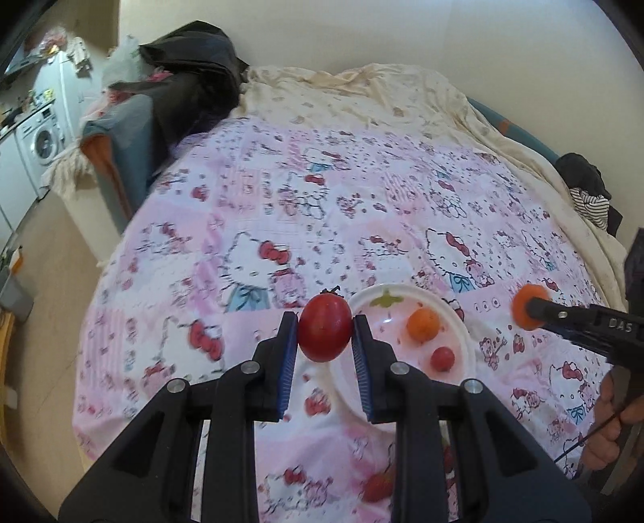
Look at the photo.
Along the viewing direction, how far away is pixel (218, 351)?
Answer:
about 23.2 cm
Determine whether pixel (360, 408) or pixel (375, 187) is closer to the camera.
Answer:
pixel (360, 408)
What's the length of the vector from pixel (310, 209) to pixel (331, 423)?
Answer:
about 32.8 cm
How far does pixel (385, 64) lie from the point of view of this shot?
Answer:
about 110.7 cm
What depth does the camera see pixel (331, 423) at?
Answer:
about 21.3 cm
